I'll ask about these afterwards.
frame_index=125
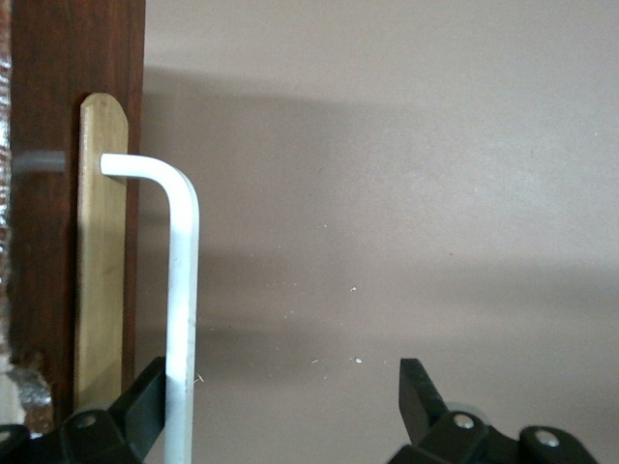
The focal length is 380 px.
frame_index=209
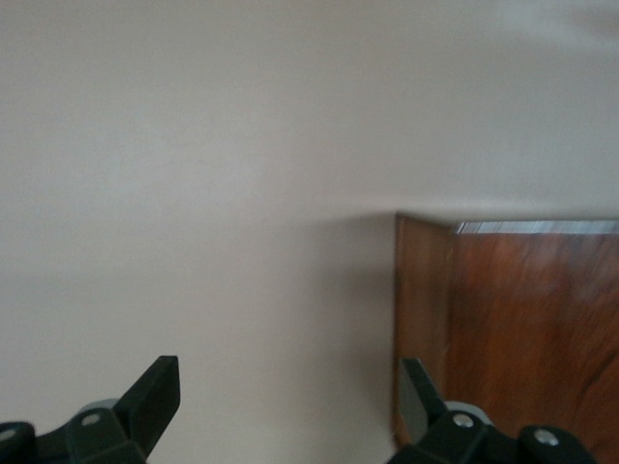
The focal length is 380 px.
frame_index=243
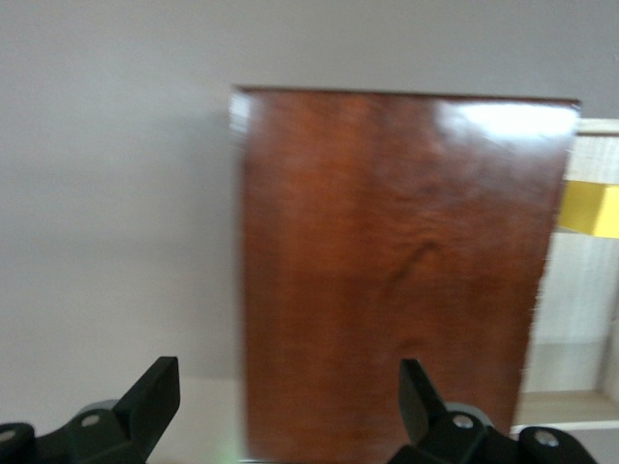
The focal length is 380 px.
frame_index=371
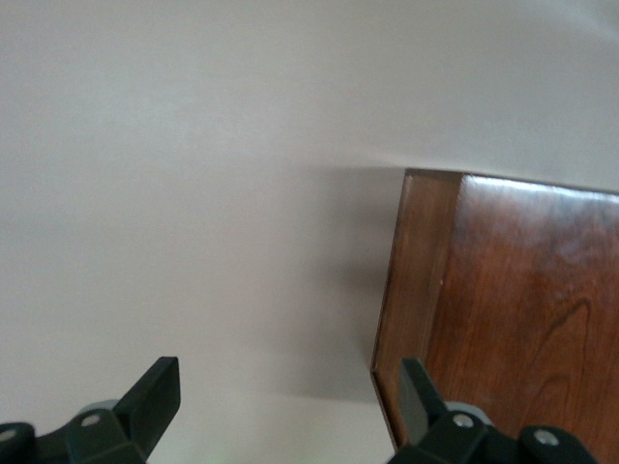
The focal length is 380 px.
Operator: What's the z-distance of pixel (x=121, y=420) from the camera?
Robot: Roughly 111 millimetres
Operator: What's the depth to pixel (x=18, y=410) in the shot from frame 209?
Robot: Roughly 569 millimetres
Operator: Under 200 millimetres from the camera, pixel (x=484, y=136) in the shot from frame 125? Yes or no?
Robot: No
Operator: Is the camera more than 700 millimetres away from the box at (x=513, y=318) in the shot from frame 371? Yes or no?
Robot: No
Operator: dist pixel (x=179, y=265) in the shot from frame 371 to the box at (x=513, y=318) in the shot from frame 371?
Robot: Roughly 475 millimetres
